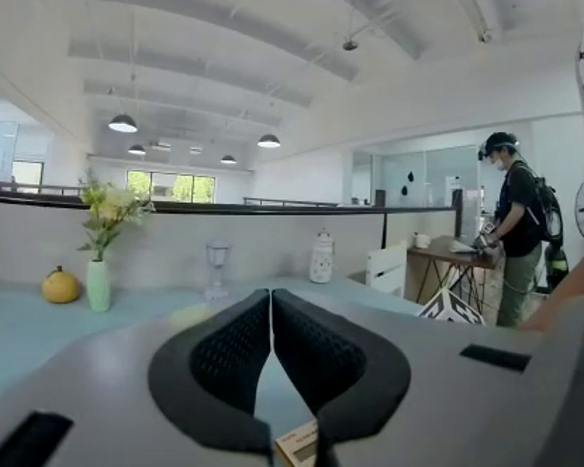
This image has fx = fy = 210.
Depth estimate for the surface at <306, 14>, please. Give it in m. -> 2.05 m
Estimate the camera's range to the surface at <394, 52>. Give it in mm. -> 2661 mm
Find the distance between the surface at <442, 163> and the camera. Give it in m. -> 4.15 m
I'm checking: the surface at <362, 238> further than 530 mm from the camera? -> yes
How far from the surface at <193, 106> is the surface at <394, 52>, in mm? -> 4544 mm
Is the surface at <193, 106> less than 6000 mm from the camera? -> yes
